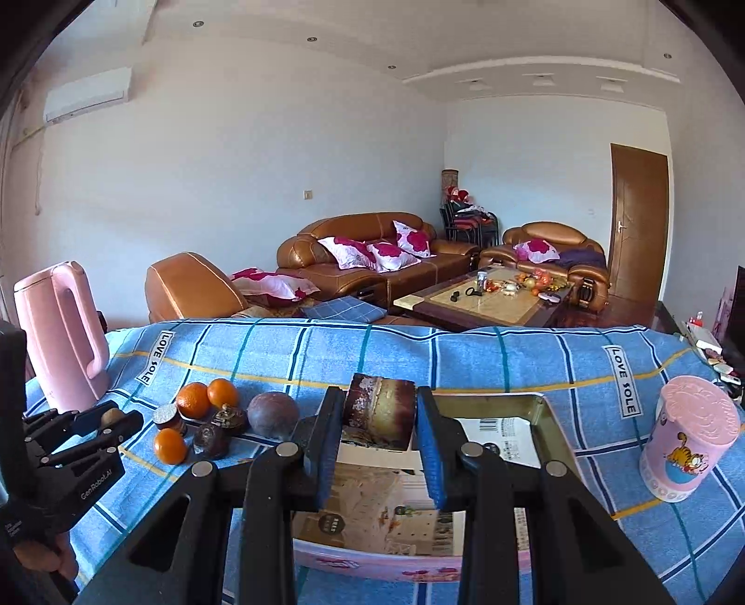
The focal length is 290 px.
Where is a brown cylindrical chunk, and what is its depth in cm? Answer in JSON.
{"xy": [380, 412], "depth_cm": 11.0}
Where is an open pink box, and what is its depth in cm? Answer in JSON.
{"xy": [396, 566], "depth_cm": 11.1}
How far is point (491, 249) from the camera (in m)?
3.15
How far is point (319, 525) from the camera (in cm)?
16.7
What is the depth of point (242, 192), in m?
2.08
